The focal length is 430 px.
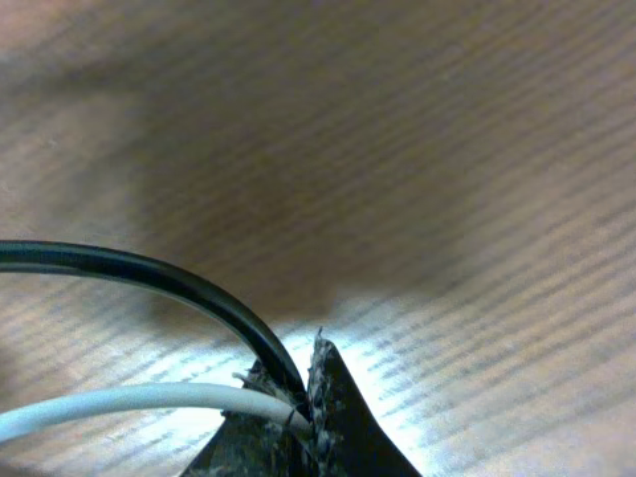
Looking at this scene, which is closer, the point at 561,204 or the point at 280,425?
the point at 280,425

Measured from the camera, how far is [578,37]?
0.119m

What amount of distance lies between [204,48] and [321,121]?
0.036 m

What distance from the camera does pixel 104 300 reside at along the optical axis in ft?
0.380

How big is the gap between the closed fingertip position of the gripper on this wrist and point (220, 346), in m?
0.033

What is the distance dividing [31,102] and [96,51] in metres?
0.022

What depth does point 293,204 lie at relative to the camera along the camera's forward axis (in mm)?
117

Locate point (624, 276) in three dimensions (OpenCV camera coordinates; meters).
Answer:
(0.088, 0.011, 0.129)

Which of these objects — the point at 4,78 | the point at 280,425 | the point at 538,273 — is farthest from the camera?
the point at 538,273

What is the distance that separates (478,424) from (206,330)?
8.5 cm

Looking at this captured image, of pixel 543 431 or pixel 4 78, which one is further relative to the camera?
pixel 543 431

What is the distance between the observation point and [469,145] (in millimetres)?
120

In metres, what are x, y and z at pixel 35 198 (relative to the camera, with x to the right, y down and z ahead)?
(-0.076, -0.011, 0.111)

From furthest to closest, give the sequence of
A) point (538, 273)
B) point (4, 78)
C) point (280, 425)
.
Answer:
point (538, 273) > point (4, 78) > point (280, 425)

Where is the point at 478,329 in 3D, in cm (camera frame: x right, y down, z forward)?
(4.6, 2.6, 12.7)

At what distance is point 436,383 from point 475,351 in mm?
14

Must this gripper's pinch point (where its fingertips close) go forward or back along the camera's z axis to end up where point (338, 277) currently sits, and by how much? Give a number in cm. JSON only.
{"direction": "forward", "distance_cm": 2.6}

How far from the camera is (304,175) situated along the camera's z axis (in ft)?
0.382

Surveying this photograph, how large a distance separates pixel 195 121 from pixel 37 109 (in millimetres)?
42

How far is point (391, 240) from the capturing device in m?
0.121

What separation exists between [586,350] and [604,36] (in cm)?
8.8

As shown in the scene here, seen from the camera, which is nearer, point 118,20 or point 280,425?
point 280,425

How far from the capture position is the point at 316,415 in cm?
6.5

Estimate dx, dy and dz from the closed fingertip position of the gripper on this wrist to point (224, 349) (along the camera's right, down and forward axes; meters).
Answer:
(-0.020, -0.003, 0.026)

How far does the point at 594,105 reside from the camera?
12.1 cm

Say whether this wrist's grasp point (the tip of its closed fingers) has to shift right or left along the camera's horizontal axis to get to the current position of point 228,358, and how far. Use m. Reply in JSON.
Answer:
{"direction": "left", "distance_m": 0.019}

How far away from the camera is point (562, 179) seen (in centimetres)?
12.3
